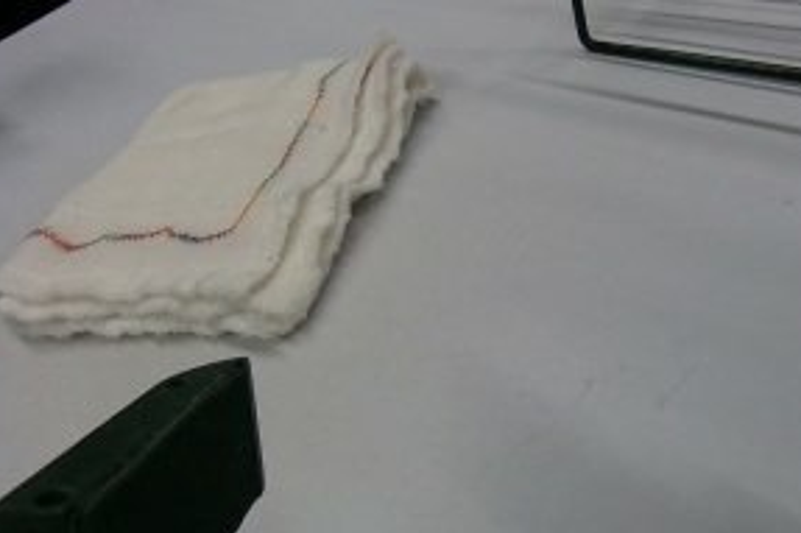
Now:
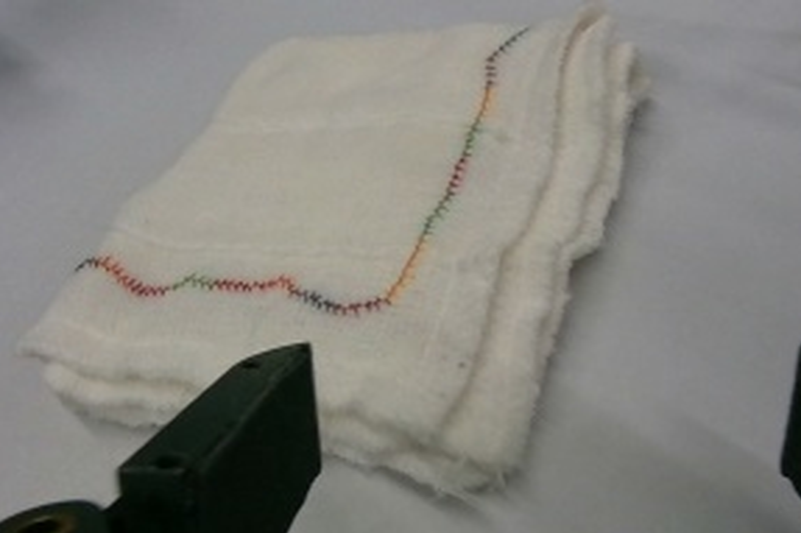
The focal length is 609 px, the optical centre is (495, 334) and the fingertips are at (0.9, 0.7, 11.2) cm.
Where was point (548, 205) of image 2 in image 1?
[344, 164]
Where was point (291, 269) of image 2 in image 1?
[172, 221]
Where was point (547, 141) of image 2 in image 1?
[349, 126]
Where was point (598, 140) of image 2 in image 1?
[381, 121]
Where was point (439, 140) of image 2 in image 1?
[280, 133]
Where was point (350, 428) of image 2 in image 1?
[197, 308]
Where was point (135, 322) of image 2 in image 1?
[63, 266]
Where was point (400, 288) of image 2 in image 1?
[240, 222]
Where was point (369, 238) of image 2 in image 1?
[225, 196]
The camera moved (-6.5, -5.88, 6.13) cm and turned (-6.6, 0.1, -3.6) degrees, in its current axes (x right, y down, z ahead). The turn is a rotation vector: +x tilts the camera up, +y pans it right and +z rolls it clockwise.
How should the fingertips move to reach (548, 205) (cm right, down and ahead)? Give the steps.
In image 1: (344, 164)
Lens distortion: small
With the camera's turn undone = (344, 164) rotated by (6.6, -0.1, 3.6) degrees = (350, 76)
Shift in x = 350 − 548 = -198 px
Pixels from centre = 350 − 495 = -145 px
Depth = (focal length × move right − pixels from centre × move ahead) ÷ shift = (609 × (-6.5) − (-145) × 6.13) ÷ (-198) = (-3958.5 − (-888.85)) ÷ (-198) = -3069.65 ÷ (-198) = 15.5 cm
Right of the camera = (x − centre x) × depth ÷ focal length = (548 − 495) × 15.5 ÷ 609 = 1.3 cm
Down from the camera = (y − centre y) × depth ÷ focal length = (205 − 334) × 15.5 ÷ 609 = -3.3 cm
Offset = (right, down, depth) − fingertips = (1.3, -3.3, 15.5) − (0.9, 0.7, 11.2) = (0.4, -4.0, 4.3) cm
Between the fingers? no
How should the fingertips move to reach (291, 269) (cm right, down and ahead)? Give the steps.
In image 1: (172, 221)
Lens distortion: small
With the camera's turn undone = (172, 221) rotated by (6.6, -0.1, 3.6) degrees = (171, 125)
Shift in y = 125 − 269 = -144 px
Pixels from centre = 125 − 334 = -209 px
Depth = (focal length × move down − pixels from centre × move ahead) ÷ shift = (609 × (-5.88) − (-209) × 6.13) ÷ (-144) = (-3580.92 − (-1281.17)) ÷ (-144) = -2299.75 ÷ (-144) = 16.0 cm
Right of the camera = (x − centre x) × depth ÷ focal length = (291 − 495) × 16.0 ÷ 609 = -5.4 cm
Down from the camera = (y − centre y) × depth ÷ focal length = (269 − 334) × 16.0 ÷ 609 = -1.7 cm
Offset = (right, down, depth) − fingertips = (-5.4, -1.7, 16.0) − (0.9, 0.7, 11.2) = (-6.3, -2.4, 4.8) cm
Between the fingers? no
